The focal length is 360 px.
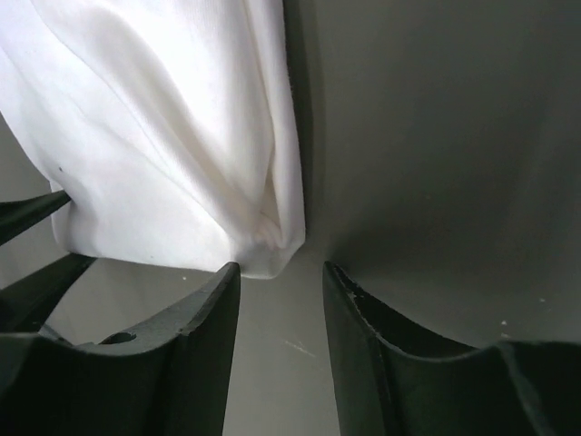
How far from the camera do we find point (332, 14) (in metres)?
0.107

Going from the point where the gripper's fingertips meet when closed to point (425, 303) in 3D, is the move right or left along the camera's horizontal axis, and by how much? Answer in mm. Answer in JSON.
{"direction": "right", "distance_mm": 53}

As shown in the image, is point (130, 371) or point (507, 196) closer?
point (130, 371)

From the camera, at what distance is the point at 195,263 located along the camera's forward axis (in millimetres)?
175

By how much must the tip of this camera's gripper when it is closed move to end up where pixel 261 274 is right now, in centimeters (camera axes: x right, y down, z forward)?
(-0.9, 0.3, 0.4)

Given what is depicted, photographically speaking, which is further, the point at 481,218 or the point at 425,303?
the point at 425,303

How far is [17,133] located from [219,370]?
23.2cm

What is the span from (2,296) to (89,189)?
10.0 cm

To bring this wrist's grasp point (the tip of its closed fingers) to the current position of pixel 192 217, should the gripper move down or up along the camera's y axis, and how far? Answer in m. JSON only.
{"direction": "up", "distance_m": 0.022}

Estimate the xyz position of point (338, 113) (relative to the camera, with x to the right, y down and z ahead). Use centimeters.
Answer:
(1.6, -3.6, 11.9)

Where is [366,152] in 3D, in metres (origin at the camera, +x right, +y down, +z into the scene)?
(0.025, -0.023, 0.119)

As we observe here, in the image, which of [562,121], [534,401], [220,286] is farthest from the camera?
[220,286]

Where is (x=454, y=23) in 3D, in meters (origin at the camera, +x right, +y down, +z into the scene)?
(0.043, -0.051, 0.091)

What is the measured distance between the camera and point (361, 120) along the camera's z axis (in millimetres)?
115

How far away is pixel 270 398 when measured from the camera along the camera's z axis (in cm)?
21.9

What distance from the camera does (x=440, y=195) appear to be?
0.111m

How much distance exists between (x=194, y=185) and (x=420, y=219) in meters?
0.082

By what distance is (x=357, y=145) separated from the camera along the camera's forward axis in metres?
0.120

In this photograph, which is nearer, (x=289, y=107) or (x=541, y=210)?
(x=541, y=210)

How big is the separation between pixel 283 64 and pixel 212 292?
2.98 inches

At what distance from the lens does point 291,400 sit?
0.206 m

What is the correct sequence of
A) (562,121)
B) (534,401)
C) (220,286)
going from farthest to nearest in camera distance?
1. (220,286)
2. (562,121)
3. (534,401)

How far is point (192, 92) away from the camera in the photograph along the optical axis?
0.128 meters

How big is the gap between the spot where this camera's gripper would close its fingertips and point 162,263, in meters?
0.079

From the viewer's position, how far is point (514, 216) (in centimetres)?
10.2

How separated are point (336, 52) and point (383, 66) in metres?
0.016

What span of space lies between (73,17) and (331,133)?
0.112 meters
